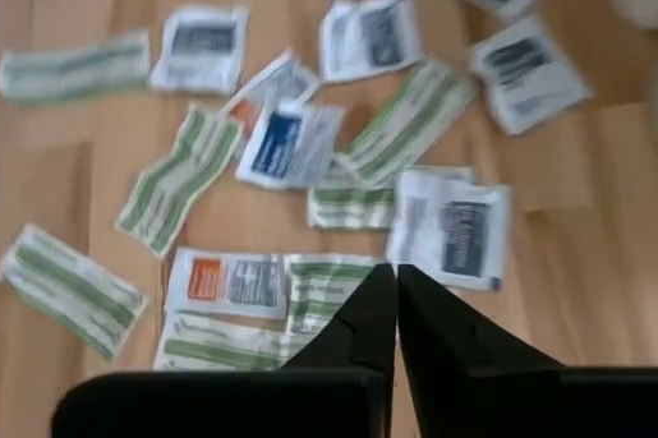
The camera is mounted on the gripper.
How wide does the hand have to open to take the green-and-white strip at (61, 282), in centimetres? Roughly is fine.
approx. 3 centimeters

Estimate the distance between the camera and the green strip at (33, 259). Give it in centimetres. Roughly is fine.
approx. 22 centimeters

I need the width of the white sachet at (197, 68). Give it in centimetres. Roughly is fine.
approx. 5 centimeters

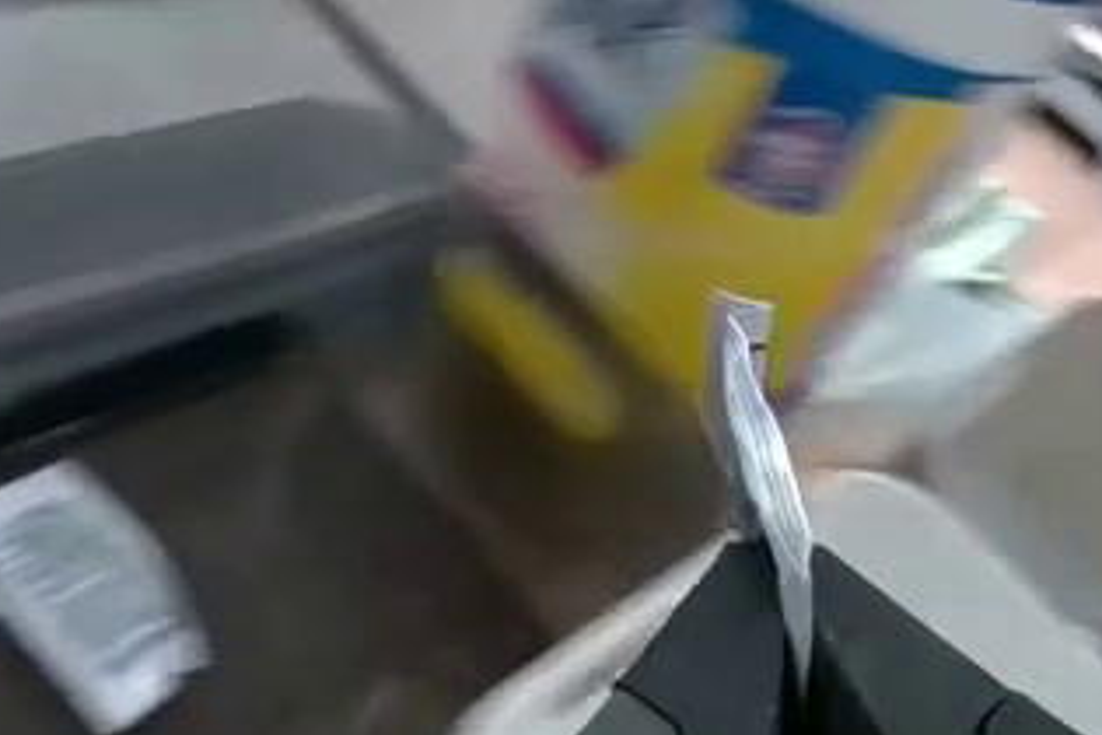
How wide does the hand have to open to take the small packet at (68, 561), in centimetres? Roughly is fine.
approx. 3 centimeters

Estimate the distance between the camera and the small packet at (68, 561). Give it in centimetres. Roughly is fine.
approx. 24 centimeters

